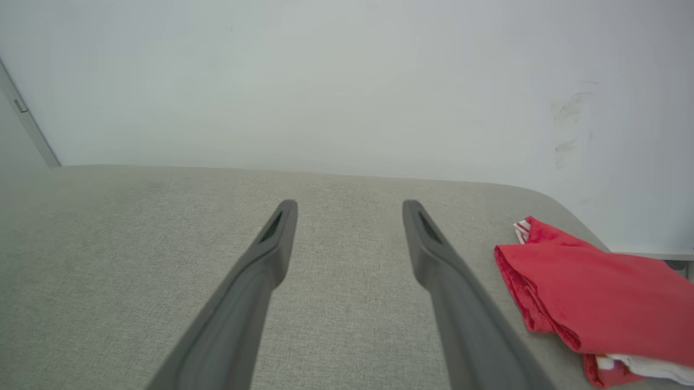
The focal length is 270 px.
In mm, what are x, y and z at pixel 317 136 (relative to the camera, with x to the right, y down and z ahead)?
(-70, -137, 650)

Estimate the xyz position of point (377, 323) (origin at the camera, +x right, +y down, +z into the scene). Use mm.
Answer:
(29, 121, 244)

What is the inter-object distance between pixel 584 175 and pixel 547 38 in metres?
0.341

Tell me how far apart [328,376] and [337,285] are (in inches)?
3.27

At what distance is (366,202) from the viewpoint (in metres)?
0.411

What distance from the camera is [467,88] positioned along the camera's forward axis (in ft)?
1.829

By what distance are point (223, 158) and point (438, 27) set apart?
59.5 centimetres

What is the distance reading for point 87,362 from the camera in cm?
21.1

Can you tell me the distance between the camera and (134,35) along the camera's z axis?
1.897 feet

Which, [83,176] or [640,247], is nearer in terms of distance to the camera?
[83,176]

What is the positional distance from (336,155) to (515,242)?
436 millimetres

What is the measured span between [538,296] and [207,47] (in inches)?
28.28

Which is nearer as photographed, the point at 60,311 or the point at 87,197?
the point at 60,311

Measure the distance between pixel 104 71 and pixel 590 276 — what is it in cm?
99.4

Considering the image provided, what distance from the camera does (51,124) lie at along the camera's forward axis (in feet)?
2.391

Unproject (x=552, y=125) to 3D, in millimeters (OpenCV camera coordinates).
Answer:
(454, -146, 577)

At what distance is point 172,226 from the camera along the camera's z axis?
0.352 m

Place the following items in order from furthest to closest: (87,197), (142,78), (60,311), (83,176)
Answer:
(142,78)
(83,176)
(87,197)
(60,311)

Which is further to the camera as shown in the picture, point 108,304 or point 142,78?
point 142,78

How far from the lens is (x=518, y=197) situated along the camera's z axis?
455 millimetres

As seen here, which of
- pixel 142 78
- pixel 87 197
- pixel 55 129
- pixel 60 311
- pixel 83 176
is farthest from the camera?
pixel 55 129

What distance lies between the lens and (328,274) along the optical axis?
287mm

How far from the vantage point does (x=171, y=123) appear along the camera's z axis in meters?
0.681
